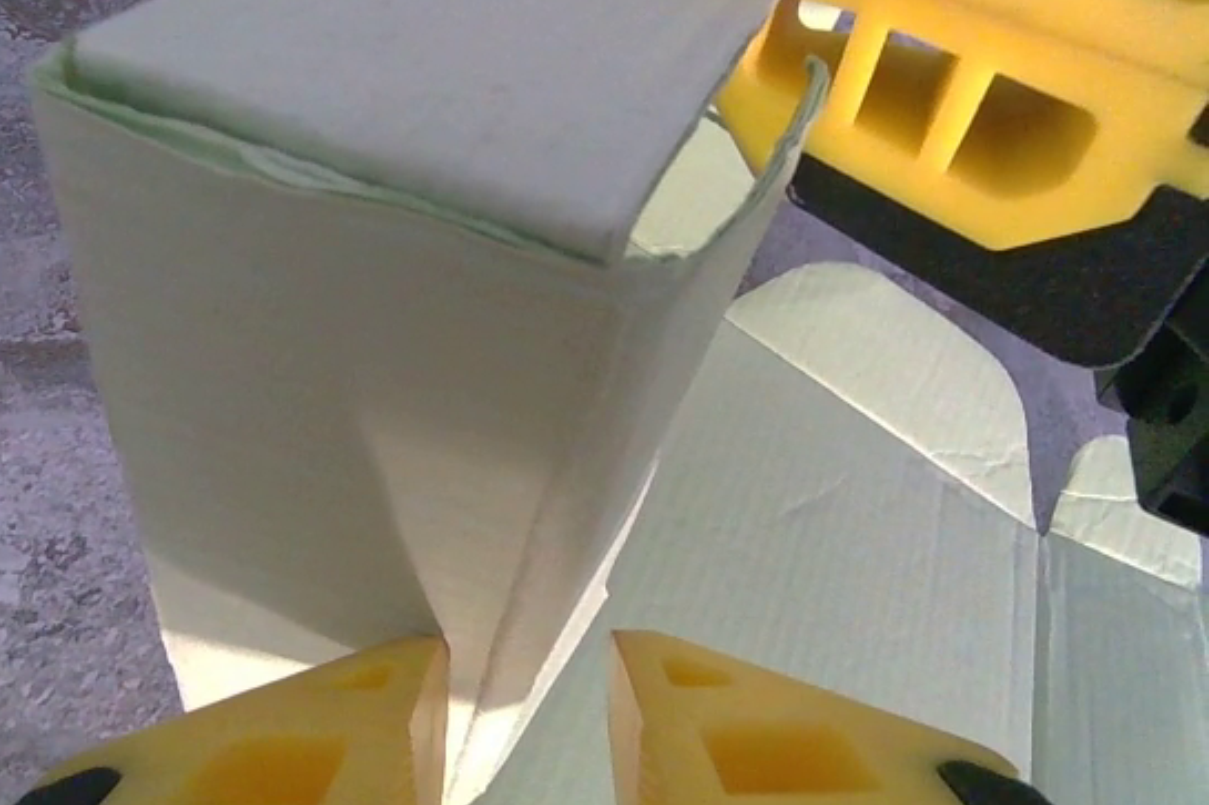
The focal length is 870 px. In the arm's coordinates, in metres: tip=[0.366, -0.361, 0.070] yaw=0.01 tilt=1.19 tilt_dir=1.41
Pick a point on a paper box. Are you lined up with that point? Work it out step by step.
Paper box: pixel (413, 218)
Spot straight below the gripper: (522, 681)
Gap right in the image: about -0.029 m
Gap up in the image: about 0.005 m
Image right, in the arm's axes = (cos(yaw), sin(yaw)) = (cos(0.01), sin(0.01)) = (1.000, 0.010)
Image up, in the arm's axes = (-sin(yaw), cos(yaw)) = (-0.010, 1.000)
Move = gap right * image right + gap up * image up = -0.029 * (1.000, 0.010) + 0.005 * (-0.010, 1.000) = (-0.029, 0.005) m
Goal = tip + move = (0.366, -0.361) + (-0.029, 0.005) = (0.337, -0.356) m
Length of the move = sqrt((-0.029)^2 + 0.005^2) = 0.029 m
Lined up (within 0.02 m)? 0.029 >= 0.02, so no
